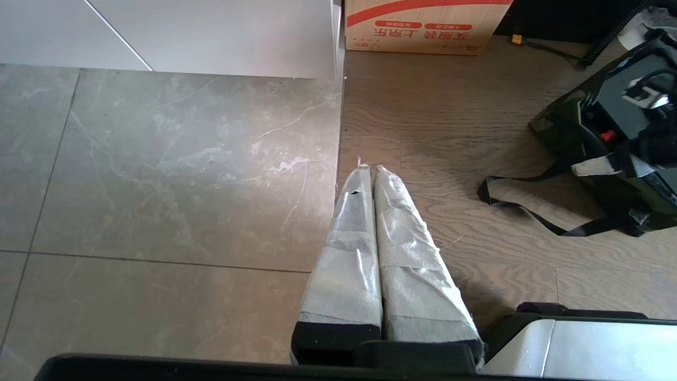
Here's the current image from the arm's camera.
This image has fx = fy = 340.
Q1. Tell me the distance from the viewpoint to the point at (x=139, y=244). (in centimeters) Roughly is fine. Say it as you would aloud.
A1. Sixty-eight centimetres

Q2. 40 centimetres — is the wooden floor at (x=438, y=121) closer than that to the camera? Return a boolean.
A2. False

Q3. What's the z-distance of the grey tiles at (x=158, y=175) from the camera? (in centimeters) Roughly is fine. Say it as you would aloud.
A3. Seventy-two centimetres

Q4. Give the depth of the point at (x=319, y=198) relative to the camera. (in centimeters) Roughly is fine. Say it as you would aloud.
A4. Seventy centimetres

